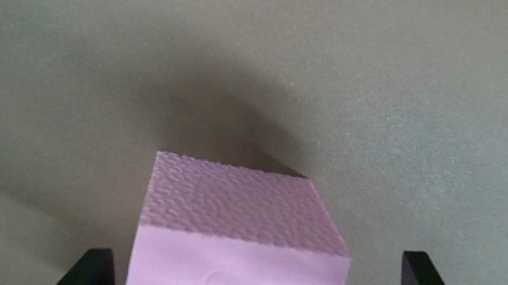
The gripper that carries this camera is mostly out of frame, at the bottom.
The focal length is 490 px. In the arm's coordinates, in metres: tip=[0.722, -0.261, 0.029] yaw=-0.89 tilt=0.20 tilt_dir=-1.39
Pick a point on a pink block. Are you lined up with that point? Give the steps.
Pink block: at (240, 259)
Going straight down, the gripper lands at: (257, 278)
Gap right in the picture ≈ -0.007 m
Gap up in the picture ≈ 0.023 m
Picture right, in the arm's axes = (cos(yaw), sin(yaw)) = (cos(-0.89), sin(-0.89)) = (0.629, -0.777)
Picture up, in the arm's axes = (-sin(yaw), cos(yaw)) = (0.777, 0.629)
Move = gap right × picture right + gap up × picture up = -0.007 × (0.629, -0.777) + 0.023 × (0.777, 0.629) = (0.013, 0.020) m
New position = tip + move = (0.722, -0.261) + (0.013, 0.020) = (0.735, -0.241) m
Length of the move = √(0.013² + 0.020²) = 0.024 m
Lined up (within 0.02 m)? 0.024 ≥ 0.02, so no
